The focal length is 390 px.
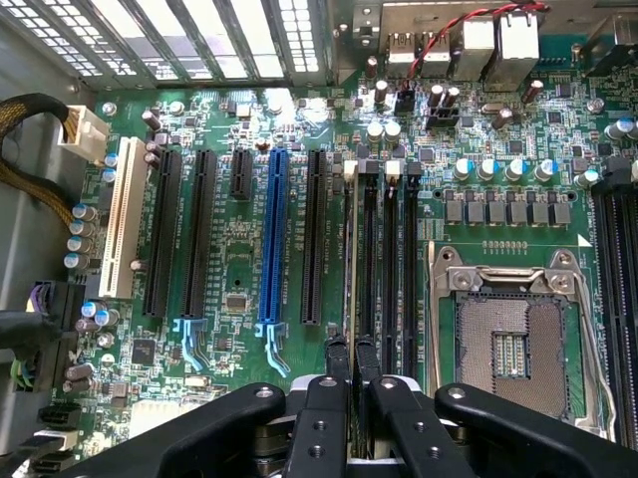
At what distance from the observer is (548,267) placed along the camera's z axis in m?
0.188

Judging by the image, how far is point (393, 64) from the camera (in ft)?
0.664

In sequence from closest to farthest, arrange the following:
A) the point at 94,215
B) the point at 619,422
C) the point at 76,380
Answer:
the point at 619,422 < the point at 76,380 < the point at 94,215

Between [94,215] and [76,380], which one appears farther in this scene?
[94,215]

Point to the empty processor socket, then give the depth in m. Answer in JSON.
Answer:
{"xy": [508, 344], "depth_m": 0.183}

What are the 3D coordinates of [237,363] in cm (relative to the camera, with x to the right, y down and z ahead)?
(-4.0, 6.0, 19.5)

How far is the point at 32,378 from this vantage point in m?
0.177

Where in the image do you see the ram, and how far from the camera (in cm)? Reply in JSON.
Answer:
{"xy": [351, 250], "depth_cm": 19.8}

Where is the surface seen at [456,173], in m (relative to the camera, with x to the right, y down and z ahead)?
(0.070, -0.035, 0.199)

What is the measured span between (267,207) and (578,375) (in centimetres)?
16.7

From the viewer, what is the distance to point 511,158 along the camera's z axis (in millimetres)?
200

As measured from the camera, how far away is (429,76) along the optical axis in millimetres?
212

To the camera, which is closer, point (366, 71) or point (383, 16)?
point (383, 16)

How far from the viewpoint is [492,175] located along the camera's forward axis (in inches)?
7.72

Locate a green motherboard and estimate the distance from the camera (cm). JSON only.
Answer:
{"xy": [240, 289], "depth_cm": 20.2}

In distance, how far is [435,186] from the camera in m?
0.202

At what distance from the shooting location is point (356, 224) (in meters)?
0.199

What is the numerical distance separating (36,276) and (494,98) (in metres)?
0.257

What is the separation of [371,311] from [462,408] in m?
0.095

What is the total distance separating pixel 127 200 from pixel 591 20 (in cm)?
24.8
